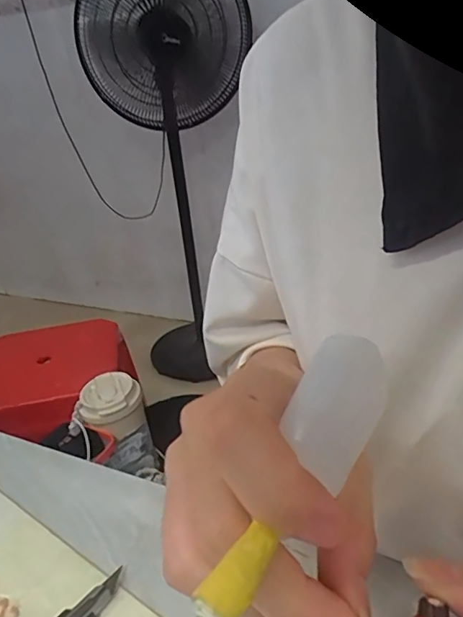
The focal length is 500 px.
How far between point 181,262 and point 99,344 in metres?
1.229

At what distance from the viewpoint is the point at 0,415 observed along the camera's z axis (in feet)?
2.917

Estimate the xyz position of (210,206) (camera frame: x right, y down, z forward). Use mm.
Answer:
(-71, -344, 1705)

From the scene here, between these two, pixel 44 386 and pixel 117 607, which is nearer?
pixel 117 607

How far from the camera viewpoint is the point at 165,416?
0.910 metres

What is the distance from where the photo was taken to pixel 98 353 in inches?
42.31

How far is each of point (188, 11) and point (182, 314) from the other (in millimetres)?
1311

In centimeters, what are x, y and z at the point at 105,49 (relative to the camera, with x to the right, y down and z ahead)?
(-33.4, -68.7, 133.8)

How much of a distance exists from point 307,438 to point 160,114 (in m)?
1.545

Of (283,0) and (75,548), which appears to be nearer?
(75,548)

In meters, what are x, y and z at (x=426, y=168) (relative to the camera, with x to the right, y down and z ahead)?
(0.073, -0.052, 0.188)

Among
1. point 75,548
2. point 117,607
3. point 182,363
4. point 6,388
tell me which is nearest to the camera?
point 117,607

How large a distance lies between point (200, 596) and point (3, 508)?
238 mm

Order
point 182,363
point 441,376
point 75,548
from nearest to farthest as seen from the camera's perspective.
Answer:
point 441,376, point 75,548, point 182,363

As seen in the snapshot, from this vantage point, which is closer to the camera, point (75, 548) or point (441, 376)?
point (441, 376)

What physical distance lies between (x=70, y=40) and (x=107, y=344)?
1648 mm

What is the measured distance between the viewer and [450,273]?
18.1 cm

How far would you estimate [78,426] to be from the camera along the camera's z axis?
686 mm

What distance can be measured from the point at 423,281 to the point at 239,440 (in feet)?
0.334

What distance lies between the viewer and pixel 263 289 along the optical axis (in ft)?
1.031

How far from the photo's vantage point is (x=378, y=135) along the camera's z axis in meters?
0.207

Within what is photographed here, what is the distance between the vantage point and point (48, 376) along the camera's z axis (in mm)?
1009

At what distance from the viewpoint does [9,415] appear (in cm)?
88.5
